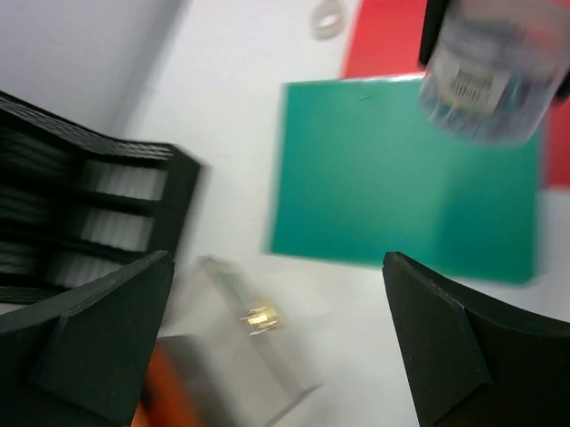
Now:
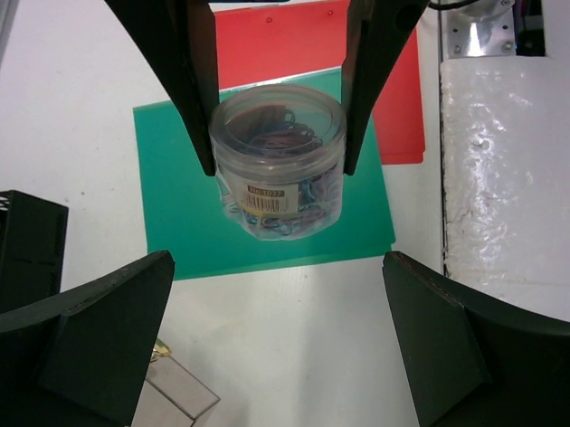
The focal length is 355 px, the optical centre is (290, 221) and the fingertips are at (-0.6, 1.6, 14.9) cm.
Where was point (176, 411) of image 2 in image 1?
[277, 385]
